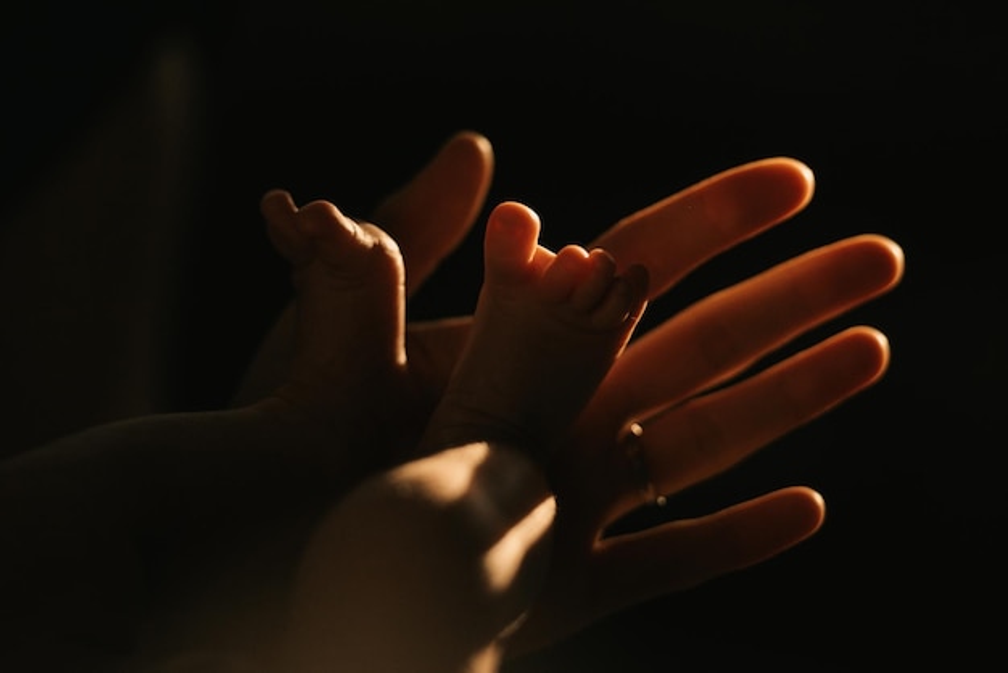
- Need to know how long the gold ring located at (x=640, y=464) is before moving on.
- roughly 0.7 inches
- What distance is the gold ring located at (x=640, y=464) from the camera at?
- roughly 16.7 inches
